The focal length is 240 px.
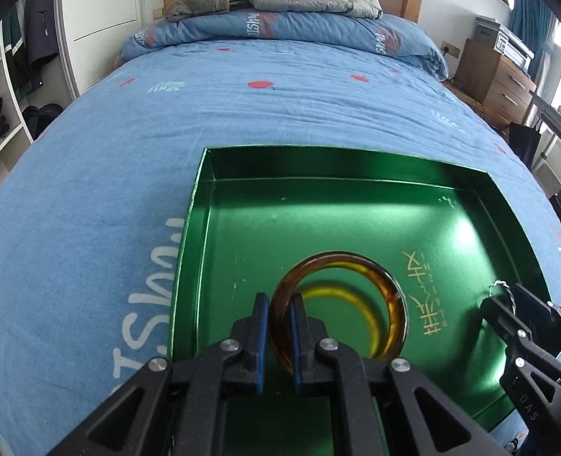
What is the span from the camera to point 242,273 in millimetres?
140

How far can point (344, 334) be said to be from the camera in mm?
118

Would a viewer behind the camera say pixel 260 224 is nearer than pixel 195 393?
No

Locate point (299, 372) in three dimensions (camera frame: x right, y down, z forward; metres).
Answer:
(0.006, 0.047, 0.066)

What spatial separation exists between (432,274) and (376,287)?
5.5 centimetres

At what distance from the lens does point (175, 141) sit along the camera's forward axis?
0.23 metres

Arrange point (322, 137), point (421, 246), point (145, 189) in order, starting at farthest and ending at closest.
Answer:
point (322, 137) > point (145, 189) > point (421, 246)

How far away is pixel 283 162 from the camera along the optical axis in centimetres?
17.9

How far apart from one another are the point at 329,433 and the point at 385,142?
0.29 metres

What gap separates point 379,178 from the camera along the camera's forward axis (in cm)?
19.5

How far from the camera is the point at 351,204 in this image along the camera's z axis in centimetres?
17.8

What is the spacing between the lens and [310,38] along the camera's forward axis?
722 mm

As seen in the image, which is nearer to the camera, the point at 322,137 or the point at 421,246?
the point at 421,246

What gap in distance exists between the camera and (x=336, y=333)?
0.389 feet

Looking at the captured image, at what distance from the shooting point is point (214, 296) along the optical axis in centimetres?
12.9

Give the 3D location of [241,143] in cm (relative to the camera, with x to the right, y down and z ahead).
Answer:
(-3.9, -8.4, 22.1)

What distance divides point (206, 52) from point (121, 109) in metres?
0.42

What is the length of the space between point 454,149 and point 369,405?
1.267ft

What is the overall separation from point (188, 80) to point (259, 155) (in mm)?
337

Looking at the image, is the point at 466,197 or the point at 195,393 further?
the point at 466,197

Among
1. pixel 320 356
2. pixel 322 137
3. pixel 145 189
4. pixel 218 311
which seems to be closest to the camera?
pixel 320 356

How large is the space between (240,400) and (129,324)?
3.10 inches

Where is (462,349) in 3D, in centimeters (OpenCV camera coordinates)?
(12.6, 8.2, 10.9)
